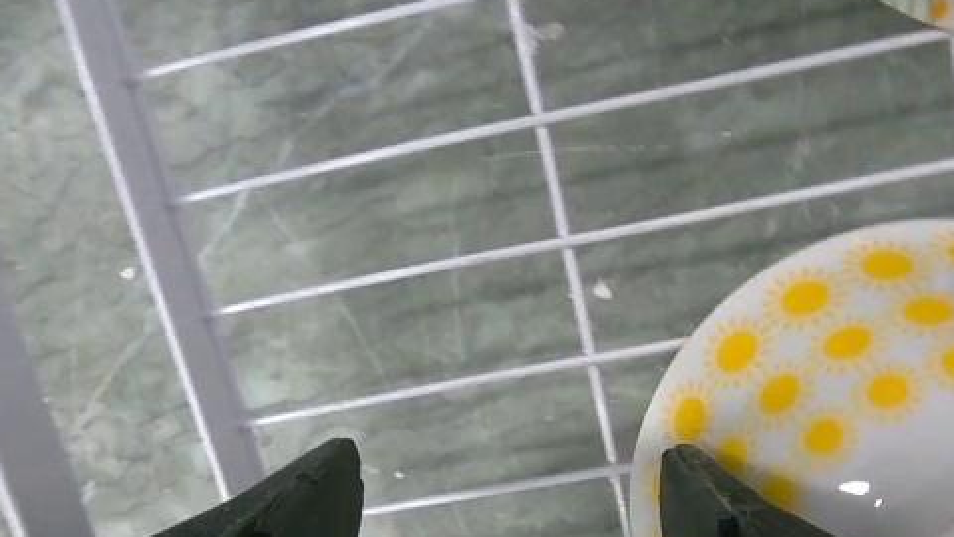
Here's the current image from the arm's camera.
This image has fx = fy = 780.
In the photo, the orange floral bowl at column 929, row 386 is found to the right of the gripper.
